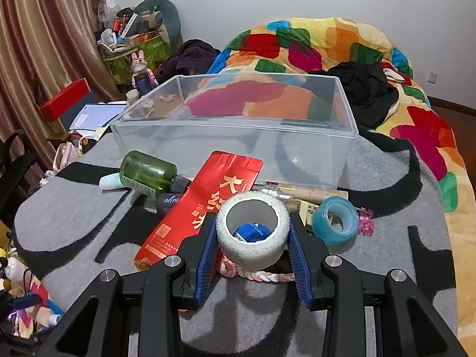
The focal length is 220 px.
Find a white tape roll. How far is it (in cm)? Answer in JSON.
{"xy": [245, 207], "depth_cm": 12.0}
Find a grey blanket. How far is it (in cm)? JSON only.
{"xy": [253, 338], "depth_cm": 11.4}
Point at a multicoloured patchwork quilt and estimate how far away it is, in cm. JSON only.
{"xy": [297, 45], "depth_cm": 75.4}
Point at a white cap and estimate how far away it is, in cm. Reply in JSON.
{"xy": [108, 183], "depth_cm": 23.4}
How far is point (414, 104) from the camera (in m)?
0.524
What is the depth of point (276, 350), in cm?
10.6
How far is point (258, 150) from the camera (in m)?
0.196
